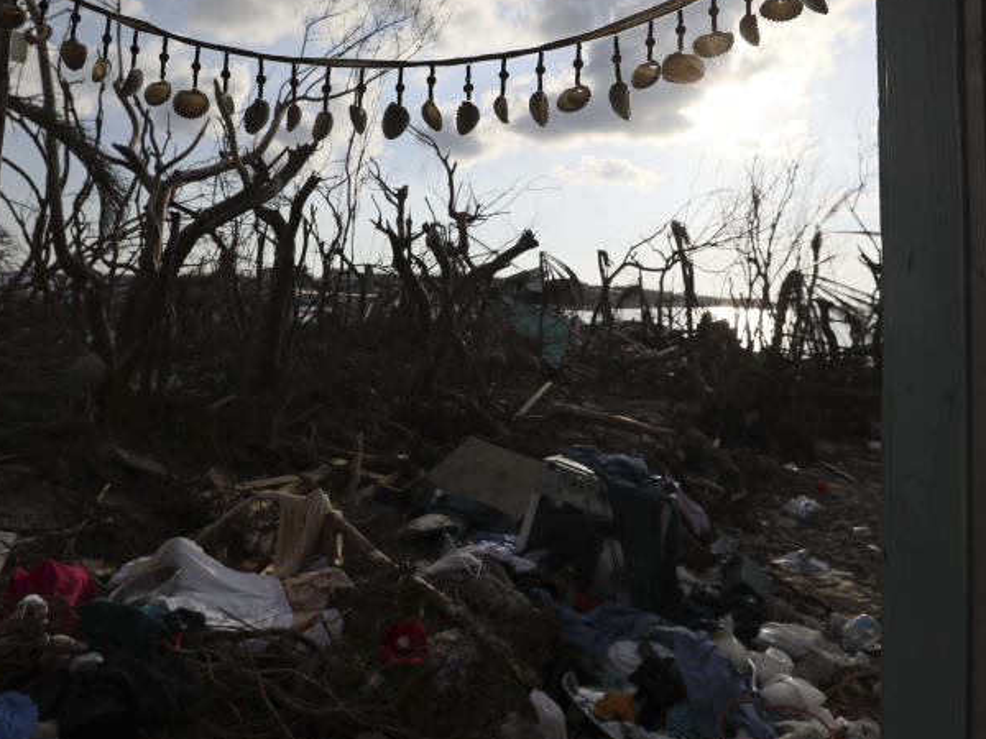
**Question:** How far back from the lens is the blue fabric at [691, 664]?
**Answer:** 2.29 m.

